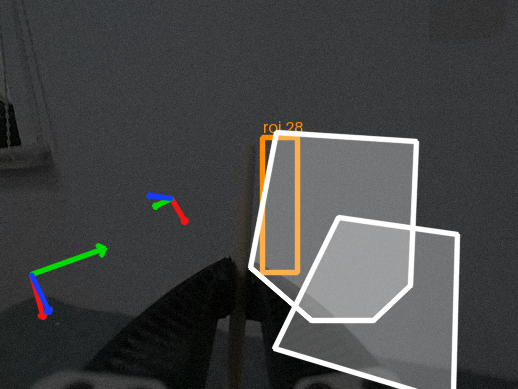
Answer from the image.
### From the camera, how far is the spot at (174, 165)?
466 millimeters

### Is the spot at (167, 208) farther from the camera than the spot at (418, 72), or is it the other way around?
The spot at (167, 208)

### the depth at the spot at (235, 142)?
426 millimeters

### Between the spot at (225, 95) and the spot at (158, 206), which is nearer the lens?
The spot at (225, 95)

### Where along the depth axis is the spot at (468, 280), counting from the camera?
367 millimeters

